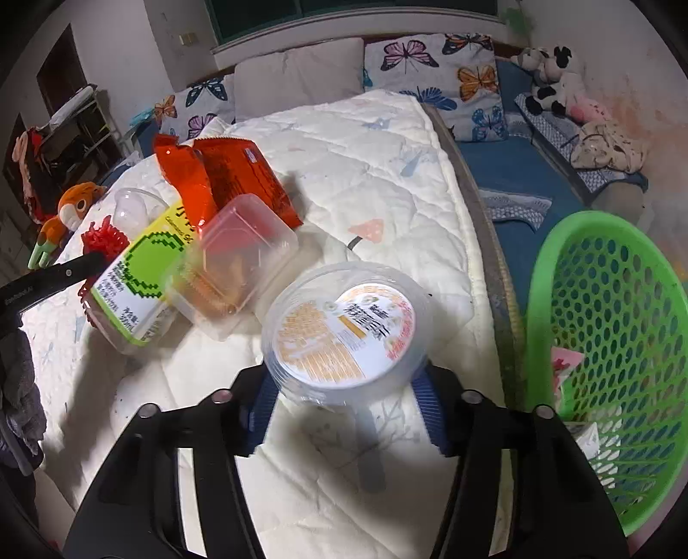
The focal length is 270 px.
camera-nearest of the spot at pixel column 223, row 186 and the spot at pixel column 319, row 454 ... The spot at pixel column 319, row 454
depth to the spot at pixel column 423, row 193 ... 21 centimetres
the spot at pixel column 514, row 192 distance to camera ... 65 centimetres
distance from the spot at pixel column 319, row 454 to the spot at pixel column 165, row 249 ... 15 centimetres
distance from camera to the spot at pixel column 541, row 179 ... 67 centimetres
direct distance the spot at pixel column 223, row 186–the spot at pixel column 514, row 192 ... 78 centimetres
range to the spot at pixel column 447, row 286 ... 15 centimetres
